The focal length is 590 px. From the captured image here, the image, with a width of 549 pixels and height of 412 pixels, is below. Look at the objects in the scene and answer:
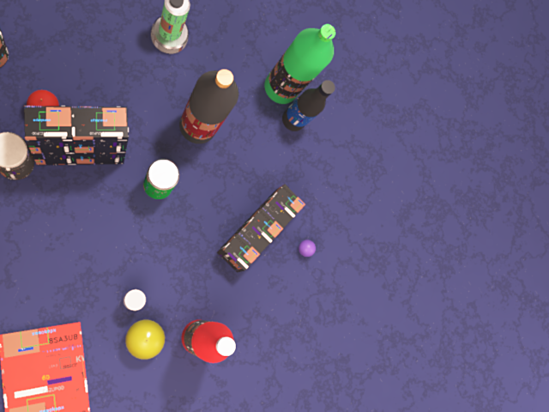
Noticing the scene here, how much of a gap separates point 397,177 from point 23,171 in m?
0.883

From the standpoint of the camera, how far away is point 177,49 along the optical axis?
1366 mm

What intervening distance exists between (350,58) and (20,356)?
104.2cm

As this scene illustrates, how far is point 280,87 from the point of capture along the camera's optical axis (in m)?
1.361

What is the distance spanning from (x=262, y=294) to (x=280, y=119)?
42.6 centimetres

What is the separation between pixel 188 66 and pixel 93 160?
1.066 ft

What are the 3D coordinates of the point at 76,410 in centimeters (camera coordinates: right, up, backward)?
(-40.3, -41.7, -119.7)

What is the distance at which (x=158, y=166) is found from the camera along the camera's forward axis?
1.211 m

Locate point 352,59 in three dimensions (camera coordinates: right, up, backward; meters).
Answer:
(0.201, 0.379, -1.521)

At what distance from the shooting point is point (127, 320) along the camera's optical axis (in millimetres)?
1263

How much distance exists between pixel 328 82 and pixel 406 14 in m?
0.507

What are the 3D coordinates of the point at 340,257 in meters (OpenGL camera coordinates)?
(0.160, -0.124, -1.425)

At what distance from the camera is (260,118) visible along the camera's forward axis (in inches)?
56.04

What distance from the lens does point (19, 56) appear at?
1285 millimetres

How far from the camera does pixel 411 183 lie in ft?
4.966

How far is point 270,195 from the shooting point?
1396mm

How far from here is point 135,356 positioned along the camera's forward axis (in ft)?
3.980

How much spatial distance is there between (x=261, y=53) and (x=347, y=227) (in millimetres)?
478
